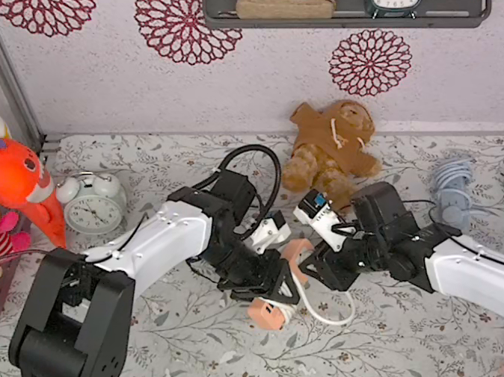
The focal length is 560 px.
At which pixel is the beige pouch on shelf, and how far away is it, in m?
(250, 5), 0.902 m
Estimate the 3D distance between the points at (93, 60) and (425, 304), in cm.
80.0
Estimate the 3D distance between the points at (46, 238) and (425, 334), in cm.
69.1
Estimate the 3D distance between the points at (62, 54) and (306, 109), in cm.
50.6
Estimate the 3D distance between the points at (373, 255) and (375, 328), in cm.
23.9
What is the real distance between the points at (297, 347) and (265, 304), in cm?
13.6
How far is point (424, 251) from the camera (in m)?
0.661
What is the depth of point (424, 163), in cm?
119.7
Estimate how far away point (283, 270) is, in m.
0.832
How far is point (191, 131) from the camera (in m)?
1.255
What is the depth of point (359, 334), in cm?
94.3
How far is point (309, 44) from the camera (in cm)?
111.3
